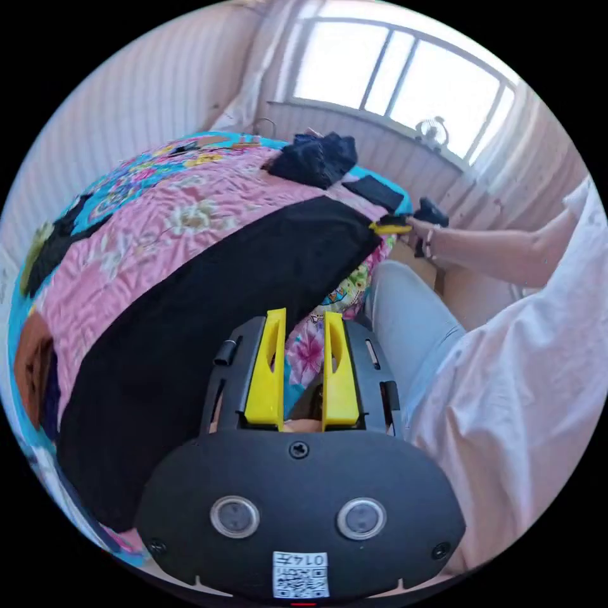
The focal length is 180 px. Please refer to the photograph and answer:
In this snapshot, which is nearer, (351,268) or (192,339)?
(192,339)

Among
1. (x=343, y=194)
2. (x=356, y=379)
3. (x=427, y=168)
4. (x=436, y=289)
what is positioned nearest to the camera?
(x=356, y=379)

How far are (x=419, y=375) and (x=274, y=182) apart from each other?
75.5 cm

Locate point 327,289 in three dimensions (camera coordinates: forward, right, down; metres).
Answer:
(0.384, 0.046, -0.044)

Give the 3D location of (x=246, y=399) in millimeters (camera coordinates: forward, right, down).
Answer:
(66, -24, 36)

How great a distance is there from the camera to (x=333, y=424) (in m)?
0.061

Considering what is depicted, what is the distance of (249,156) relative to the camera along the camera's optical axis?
74.2 centimetres

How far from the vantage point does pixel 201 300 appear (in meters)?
0.306

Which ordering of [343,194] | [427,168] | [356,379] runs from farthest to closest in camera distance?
1. [427,168]
2. [343,194]
3. [356,379]

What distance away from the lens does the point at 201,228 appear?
1.341ft

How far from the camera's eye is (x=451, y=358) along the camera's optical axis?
0.237 metres

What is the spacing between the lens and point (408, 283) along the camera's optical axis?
41.1 cm

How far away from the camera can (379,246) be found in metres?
0.548

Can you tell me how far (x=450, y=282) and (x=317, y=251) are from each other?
5.384 ft

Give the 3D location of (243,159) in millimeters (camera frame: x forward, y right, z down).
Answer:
(695, -321, -775)

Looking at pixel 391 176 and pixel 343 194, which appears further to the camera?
pixel 391 176

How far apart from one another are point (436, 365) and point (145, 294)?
572 mm

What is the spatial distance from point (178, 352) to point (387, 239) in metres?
0.702

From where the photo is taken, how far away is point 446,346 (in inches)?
10.33

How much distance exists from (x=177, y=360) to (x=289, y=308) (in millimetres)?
220

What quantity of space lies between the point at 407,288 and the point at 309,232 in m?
0.287

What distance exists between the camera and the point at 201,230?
406 millimetres

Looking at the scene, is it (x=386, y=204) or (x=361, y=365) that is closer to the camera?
(x=361, y=365)
